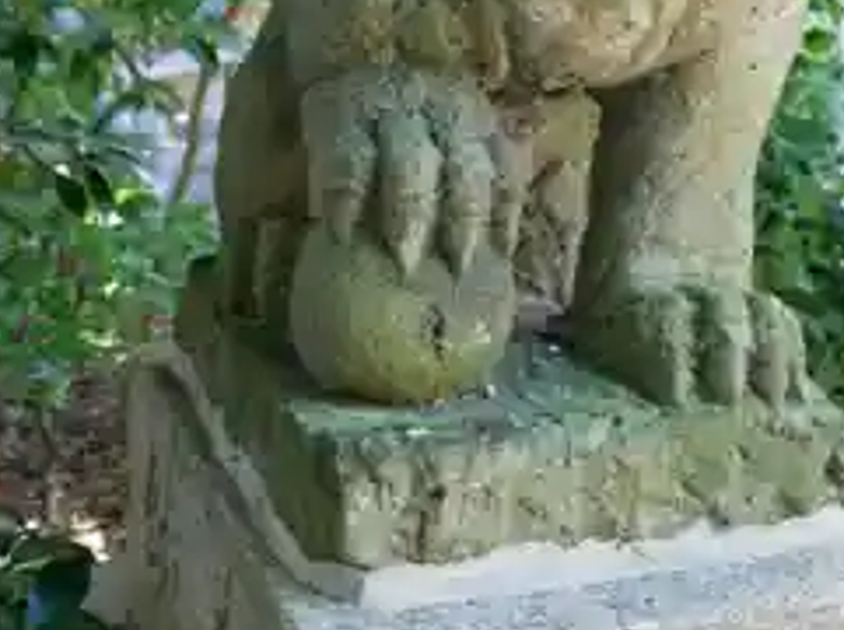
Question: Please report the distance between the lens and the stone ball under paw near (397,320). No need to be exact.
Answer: 192 centimetres.

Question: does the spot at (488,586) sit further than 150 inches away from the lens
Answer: No.

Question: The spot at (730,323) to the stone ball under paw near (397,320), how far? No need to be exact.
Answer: 27 centimetres.

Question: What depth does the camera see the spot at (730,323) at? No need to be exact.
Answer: 201 centimetres.

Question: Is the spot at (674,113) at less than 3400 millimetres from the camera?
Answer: Yes.

